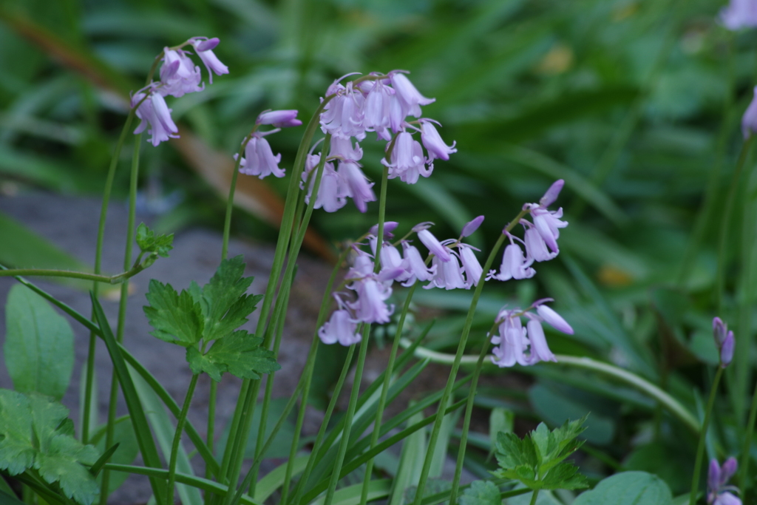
Operator: Set the gripper width for the flower cluster at pixel (387,125): how wide is it?
Robot: From the image, the width of the flower cluster at pixel (387,125) is estimated at 0.047 m.
Operator: the depth at the flower cluster at pixel (387,125)?
Robot: The camera depth at the flower cluster at pixel (387,125) is 0.282 m.
Operator: Longest side of the bright green leaf cluster at pixel (212,322) — how long?
Robot: Lengthwise, the bright green leaf cluster at pixel (212,322) comes in at around 0.049 m.
